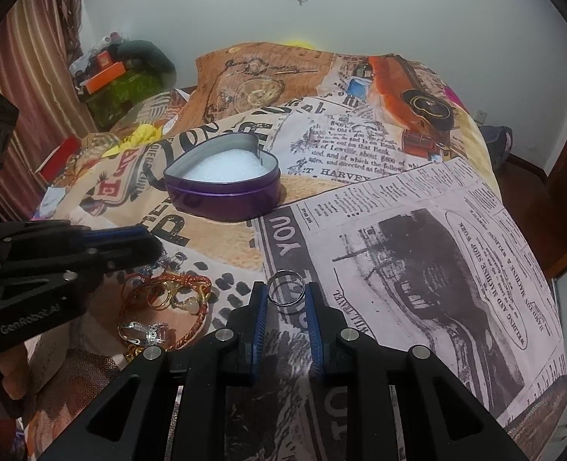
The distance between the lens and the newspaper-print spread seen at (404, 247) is 15.2 cm.
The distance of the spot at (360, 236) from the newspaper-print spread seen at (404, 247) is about 3.4 cm.
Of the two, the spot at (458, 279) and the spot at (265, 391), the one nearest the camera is the spot at (265, 391).
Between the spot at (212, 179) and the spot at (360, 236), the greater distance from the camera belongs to the spot at (212, 179).
